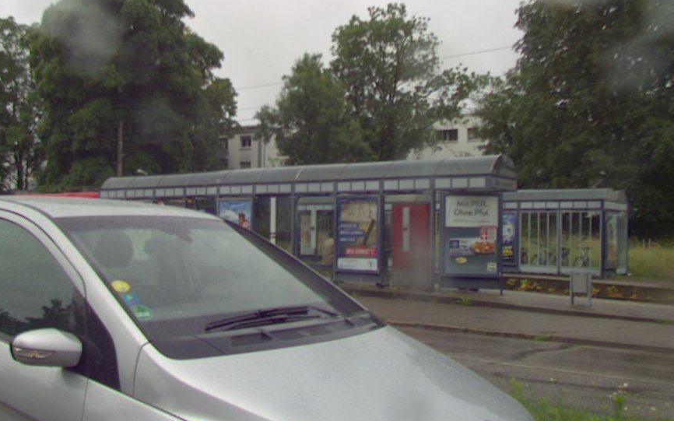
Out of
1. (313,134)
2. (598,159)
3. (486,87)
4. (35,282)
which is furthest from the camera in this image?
(486,87)

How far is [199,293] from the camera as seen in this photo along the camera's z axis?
435cm

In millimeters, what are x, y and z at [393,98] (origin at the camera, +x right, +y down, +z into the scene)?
(4587, -9318, 68022)

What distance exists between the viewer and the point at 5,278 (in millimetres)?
3477

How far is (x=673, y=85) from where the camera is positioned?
5077 cm

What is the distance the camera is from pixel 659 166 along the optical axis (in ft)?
148

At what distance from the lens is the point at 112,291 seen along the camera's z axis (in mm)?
4718

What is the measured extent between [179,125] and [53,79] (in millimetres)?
8570

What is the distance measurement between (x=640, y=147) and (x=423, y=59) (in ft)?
77.0

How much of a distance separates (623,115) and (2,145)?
43072 mm

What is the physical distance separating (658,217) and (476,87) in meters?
27.7

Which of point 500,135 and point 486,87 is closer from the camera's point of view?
point 500,135

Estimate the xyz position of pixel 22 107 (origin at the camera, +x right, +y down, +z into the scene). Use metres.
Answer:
(-24.85, -7.99, 58.58)

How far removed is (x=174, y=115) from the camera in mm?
50511

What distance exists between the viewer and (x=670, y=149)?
43.3m

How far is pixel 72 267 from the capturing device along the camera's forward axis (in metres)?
2.98

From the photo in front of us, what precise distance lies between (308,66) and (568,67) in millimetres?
18149

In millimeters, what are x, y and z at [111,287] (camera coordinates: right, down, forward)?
(-1205, 401, 4025)

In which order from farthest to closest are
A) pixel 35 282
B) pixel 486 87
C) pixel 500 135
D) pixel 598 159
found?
pixel 486 87
pixel 500 135
pixel 598 159
pixel 35 282

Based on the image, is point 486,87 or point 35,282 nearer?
point 35,282

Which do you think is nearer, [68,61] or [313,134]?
[68,61]

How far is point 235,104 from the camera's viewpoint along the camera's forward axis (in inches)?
2833

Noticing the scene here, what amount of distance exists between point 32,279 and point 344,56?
63.7m
